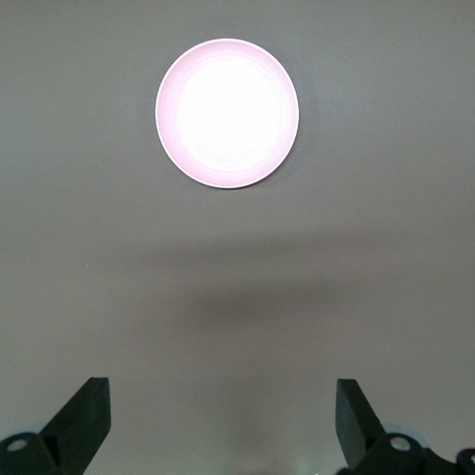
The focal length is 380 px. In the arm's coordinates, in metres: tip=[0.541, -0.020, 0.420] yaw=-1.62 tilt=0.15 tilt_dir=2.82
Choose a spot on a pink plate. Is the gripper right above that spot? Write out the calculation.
Pink plate: pixel (227, 108)
Where the gripper would land: (253, 216)
Gap right in the image ≈ -0.034 m
Gap up in the image ≈ 0.155 m
Image right, in the arm's axes = (cos(yaw), sin(yaw)) = (cos(-1.62), sin(-1.62)) = (-0.049, -0.999)
Image up, in the arm's axes = (-sin(yaw), cos(yaw)) = (0.999, -0.049)
Move = gap right * image right + gap up * image up = -0.034 * (-0.049, -0.999) + 0.155 * (0.999, -0.049) = (0.157, 0.026) m
Target = tip + move = (0.541, -0.020) + (0.157, 0.026) = (0.698, 0.006) m
Distance to move = sqrt(0.157^2 + 0.026^2) = 0.159 m
Lined up (within 0.02 m)? 0.159 >= 0.02, so no
